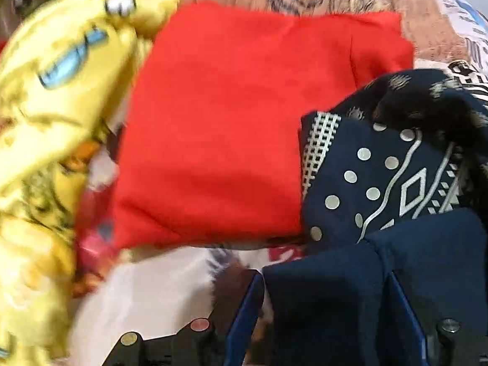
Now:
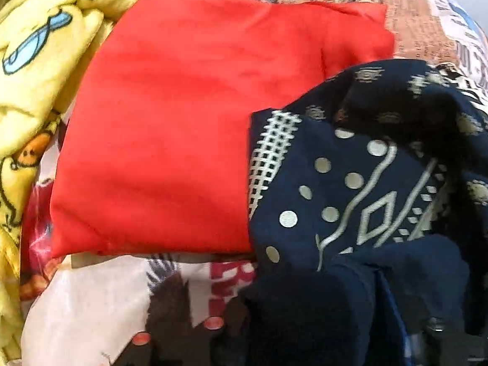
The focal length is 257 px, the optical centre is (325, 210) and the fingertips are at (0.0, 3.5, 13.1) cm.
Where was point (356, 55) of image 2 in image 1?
[383, 63]
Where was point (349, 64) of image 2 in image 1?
[378, 72]
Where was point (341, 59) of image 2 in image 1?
[369, 66]
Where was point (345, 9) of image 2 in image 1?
[366, 20]
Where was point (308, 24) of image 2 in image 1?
[335, 36]
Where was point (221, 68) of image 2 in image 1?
[261, 78]
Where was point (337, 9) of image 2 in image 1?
[359, 20]
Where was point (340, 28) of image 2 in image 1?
[364, 39]
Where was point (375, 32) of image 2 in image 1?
[395, 42]
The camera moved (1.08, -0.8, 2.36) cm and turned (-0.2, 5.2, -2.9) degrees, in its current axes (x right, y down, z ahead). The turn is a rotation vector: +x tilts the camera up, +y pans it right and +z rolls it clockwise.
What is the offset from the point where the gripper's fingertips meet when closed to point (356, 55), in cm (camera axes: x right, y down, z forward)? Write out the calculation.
Match in image 1: (383, 63)
Lens distortion: too large to triangulate
Depth by eye ≈ 13.6 cm
Right of the camera ≈ 1.9 cm
Down from the camera ≈ -9.5 cm
From the fingertips = (right, down, depth) - fingertips = (1.9, -9.5, 13.6) - (0.0, 3.5, 13.1) = (1.9, -13.0, 0.5) cm
Would closing now pinch that exact spot? no
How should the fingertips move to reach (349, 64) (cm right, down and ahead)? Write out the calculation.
Match in image 1: (378, 72)
Lens distortion: too large to triangulate
Depth by eye ≈ 13.9 cm
Right of the camera ≈ 1.5 cm
Down from the camera ≈ -8.9 cm
From the fingertips = (right, down, depth) - fingertips = (1.5, -8.9, 13.9) - (0.0, 3.5, 13.1) = (1.5, -12.4, 0.8) cm
Would closing now pinch that exact spot? no
